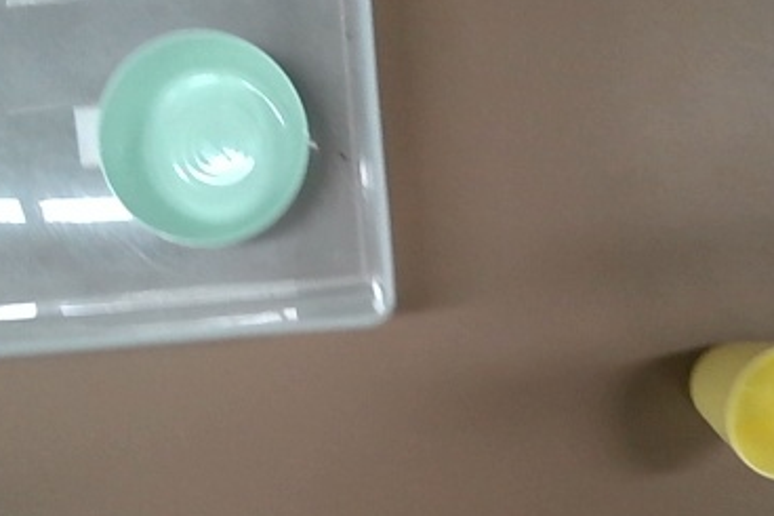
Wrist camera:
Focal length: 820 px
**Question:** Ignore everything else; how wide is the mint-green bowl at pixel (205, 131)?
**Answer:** 12.3cm

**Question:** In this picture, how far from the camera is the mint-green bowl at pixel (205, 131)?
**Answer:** 50.1cm

